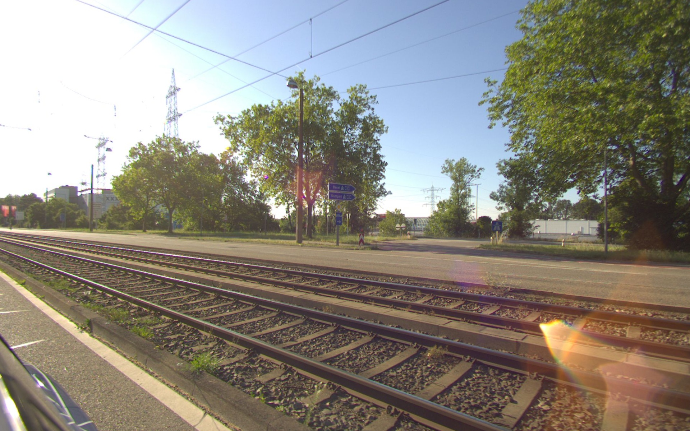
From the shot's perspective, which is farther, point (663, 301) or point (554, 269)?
point (554, 269)

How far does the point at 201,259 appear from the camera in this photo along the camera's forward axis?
50.2ft

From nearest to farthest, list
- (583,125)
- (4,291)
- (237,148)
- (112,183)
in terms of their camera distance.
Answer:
1. (4,291)
2. (583,125)
3. (237,148)
4. (112,183)

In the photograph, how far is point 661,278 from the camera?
10.7m

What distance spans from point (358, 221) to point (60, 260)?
49491 mm

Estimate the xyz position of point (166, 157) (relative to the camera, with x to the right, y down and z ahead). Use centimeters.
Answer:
(-2306, -737, 4774)

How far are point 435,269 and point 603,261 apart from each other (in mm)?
10767

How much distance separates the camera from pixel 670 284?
366 inches

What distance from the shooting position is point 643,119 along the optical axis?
14317 mm

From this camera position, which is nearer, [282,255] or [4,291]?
[4,291]

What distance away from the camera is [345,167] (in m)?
30.6

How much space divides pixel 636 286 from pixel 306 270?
867 centimetres

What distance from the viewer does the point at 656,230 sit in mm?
21048

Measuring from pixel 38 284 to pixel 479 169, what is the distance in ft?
231

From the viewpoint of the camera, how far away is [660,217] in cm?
2093

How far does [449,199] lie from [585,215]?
39.1 metres

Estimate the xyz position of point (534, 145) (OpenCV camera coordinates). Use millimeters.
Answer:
(13834, -4762, 25518)

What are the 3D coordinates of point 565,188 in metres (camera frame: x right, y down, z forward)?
(13.69, -1.54, 21.73)

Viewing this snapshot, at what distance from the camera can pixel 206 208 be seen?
5715 centimetres

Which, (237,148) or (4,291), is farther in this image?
(237,148)

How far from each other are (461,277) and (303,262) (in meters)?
6.14

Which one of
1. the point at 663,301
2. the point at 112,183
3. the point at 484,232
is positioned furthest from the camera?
the point at 484,232

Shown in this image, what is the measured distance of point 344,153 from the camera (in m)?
27.0
